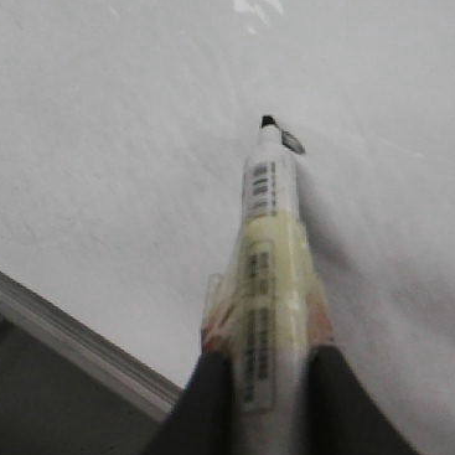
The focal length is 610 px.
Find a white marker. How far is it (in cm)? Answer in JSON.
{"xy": [265, 311], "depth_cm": 11.3}
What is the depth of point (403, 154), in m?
0.166
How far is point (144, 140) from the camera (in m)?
0.213
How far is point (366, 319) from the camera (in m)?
0.188
